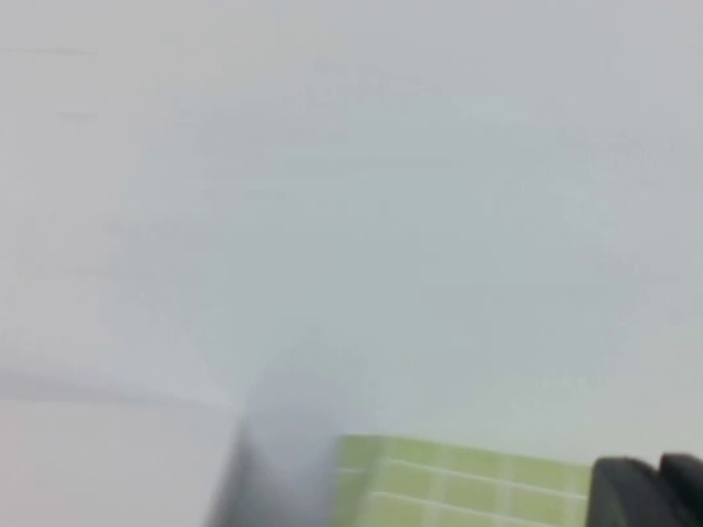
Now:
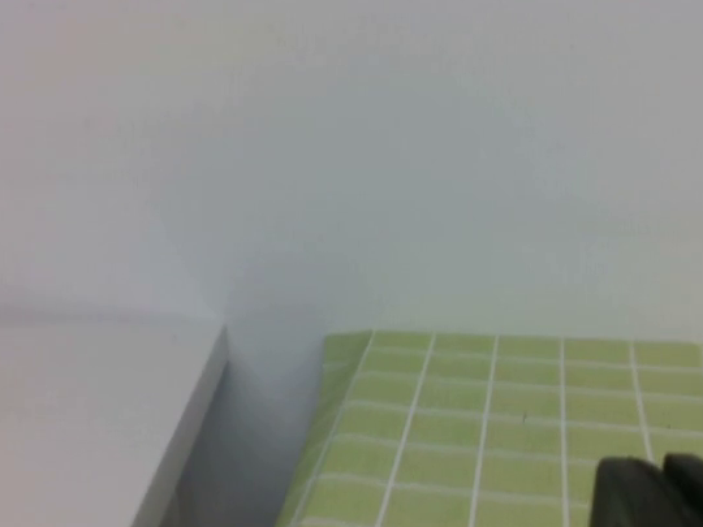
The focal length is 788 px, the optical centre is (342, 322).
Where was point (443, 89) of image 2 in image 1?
[464, 253]
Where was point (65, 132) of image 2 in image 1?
[92, 254]
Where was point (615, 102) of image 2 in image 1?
[632, 282]
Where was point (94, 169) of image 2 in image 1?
[118, 290]
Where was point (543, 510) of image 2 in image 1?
out of view
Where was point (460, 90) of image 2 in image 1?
[480, 256]
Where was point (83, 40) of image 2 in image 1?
[115, 175]
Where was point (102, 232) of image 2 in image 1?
[121, 345]
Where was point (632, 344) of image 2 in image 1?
hidden
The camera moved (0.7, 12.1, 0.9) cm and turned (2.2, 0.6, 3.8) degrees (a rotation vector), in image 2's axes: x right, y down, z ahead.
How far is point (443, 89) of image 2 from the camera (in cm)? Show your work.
Same point in image 1: (464, 253)
Lens distortion: small
Corrected for the turn = (464, 253) rotated by (-2.2, -0.6, -3.8) degrees = (451, 276)
Parallax in y = 276 − 89 = 187 px
Pixels from centre = 276 − 322 = -46 px
Depth = (focal length × move down − pixels from centre × move ahead) ÷ parallax = (788 × 12.1 − (-46) × 0.9) ÷ 187 = (9534.8 − (-41.4)) ÷ 187 = 9576.2 ÷ 187 = 51.2 cm
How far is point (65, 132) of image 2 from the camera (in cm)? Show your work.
Same point in image 1: (92, 254)
Lens distortion: small
Corrected for the turn = (92, 254) rotated by (-2.2, -0.6, -3.8) degrees = (80, 301)
Parallax in y = 301 − 132 = 169 px
Pixels from centre = 301 − 322 = -21 px
Depth = (focal length × move down − pixels from centre × move ahead) ÷ parallax = (788 × 12.1 − (-21) × 0.9) ÷ 169 = (9534.8 − (-18.9)) ÷ 169 = 9553.7 ÷ 169 = 56.5 cm
